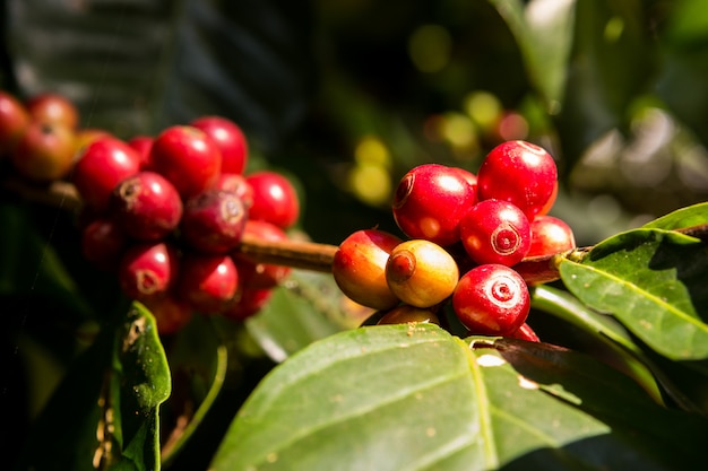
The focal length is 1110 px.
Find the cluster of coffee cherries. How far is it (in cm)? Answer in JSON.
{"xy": [459, 244], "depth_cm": 19.6}
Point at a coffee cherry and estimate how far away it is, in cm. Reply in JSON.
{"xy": [433, 202], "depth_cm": 18.6}
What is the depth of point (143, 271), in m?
0.216
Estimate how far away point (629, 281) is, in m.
0.175
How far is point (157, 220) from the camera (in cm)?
21.6
